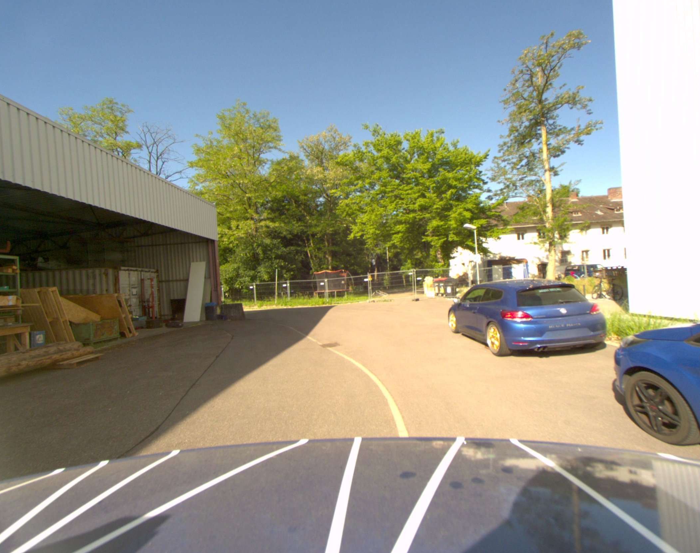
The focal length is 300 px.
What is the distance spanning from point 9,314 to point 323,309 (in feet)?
44.3

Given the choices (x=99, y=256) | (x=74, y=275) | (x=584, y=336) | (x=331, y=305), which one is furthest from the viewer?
(x=331, y=305)

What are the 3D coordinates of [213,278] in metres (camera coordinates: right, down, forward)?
(-6.60, 0.09, 15.15)

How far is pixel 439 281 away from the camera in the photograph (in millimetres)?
22624

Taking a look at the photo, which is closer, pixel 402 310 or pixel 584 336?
pixel 584 336

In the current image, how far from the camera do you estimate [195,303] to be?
578 inches

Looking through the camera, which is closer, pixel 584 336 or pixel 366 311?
pixel 584 336

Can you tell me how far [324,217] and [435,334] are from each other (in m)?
27.8

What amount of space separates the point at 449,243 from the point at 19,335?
98.7 ft

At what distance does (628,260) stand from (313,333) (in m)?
9.45

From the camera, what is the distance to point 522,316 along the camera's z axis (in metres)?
4.88

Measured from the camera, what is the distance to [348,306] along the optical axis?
19.8 meters

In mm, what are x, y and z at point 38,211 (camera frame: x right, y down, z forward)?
(-12330, -2567, 12618)

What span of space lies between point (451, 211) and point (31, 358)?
24.3 metres

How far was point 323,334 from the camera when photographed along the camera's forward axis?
1033 centimetres

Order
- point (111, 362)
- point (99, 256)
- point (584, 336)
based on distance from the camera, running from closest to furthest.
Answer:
point (584, 336) → point (111, 362) → point (99, 256)

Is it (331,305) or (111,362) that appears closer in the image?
(111,362)

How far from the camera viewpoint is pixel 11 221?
42.0 ft

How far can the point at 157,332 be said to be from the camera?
1177 cm

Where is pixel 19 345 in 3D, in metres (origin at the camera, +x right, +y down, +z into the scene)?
(-7.94, 1.67, 7.56)

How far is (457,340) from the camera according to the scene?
7.25 m

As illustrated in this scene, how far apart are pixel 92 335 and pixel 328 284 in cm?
1542

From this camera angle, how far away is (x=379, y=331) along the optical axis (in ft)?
31.2
